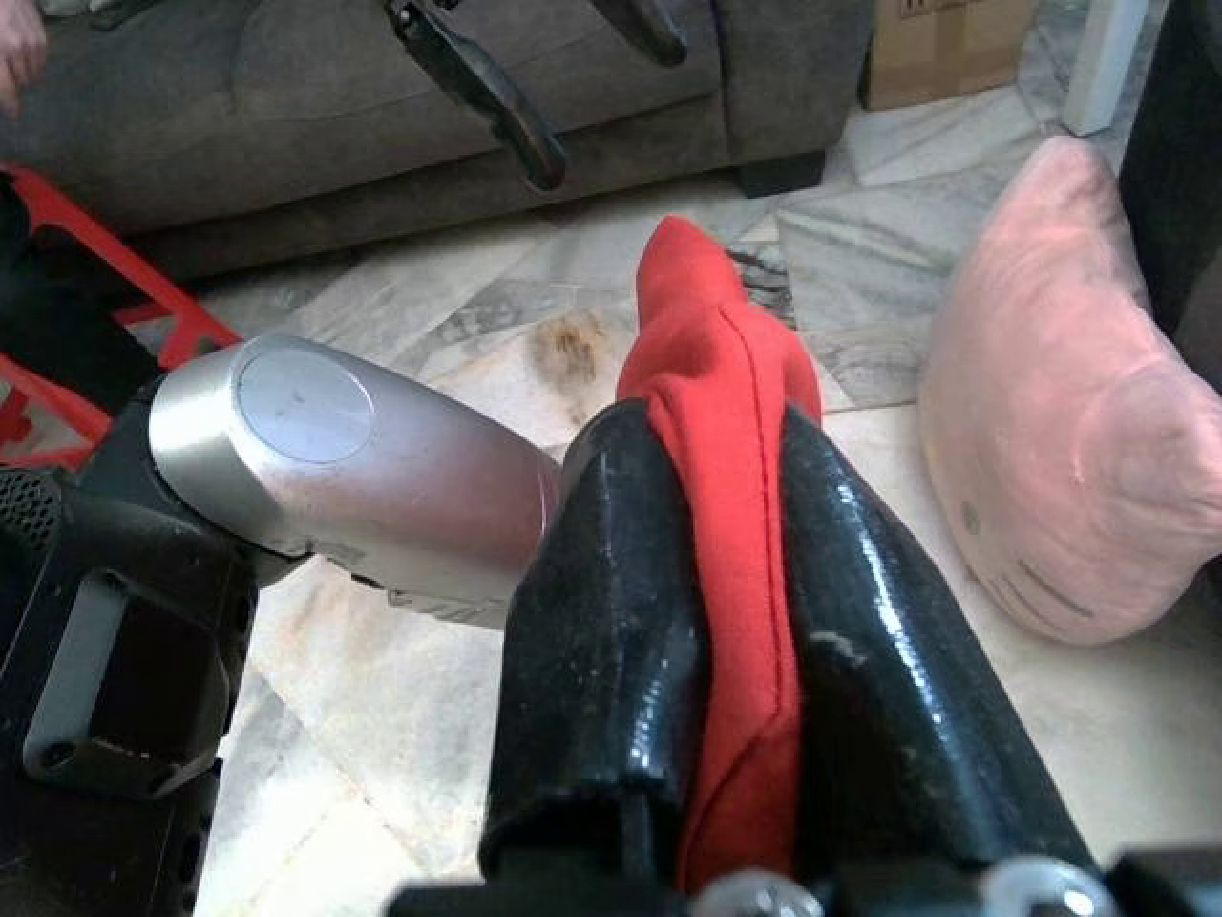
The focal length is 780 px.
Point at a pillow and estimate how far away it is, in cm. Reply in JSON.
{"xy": [1072, 434], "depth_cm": 58.6}
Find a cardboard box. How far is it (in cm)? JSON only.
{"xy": [936, 48], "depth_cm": 117.7}
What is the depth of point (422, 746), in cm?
86.2
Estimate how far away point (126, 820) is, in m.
0.19
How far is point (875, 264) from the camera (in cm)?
108.4
